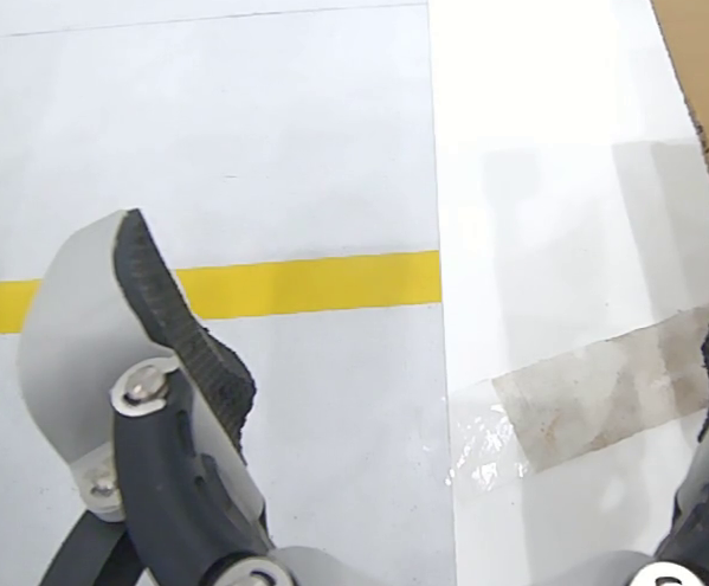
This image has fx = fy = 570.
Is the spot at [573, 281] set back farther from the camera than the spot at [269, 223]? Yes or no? no
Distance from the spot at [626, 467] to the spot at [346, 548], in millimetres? around 686 millimetres
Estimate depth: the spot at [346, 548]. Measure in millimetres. around 864 millimetres
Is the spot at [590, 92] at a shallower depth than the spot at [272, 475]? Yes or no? yes
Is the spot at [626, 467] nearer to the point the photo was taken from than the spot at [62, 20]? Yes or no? yes
